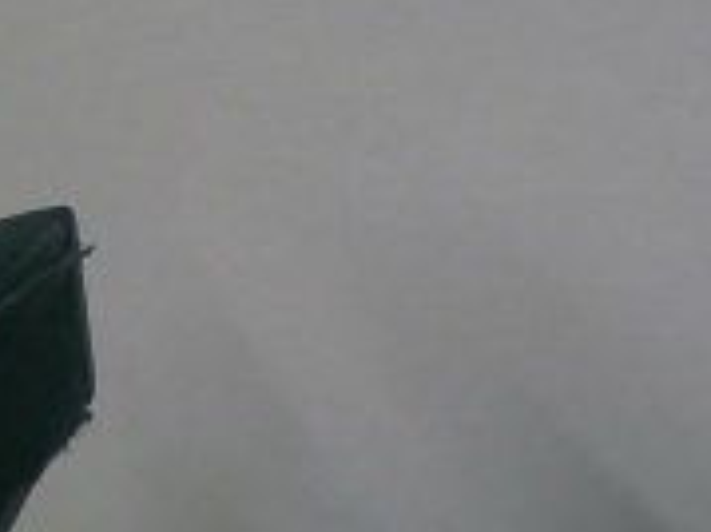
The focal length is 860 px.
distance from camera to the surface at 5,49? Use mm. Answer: About 208 mm.
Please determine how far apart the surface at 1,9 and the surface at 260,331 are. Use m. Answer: About 0.126 m.
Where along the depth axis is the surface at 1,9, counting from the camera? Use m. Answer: About 0.219 m.
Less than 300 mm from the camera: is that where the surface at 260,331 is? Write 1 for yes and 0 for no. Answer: 1
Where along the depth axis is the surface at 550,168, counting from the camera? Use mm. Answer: About 170 mm.
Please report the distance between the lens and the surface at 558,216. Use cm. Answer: About 16.2 cm.
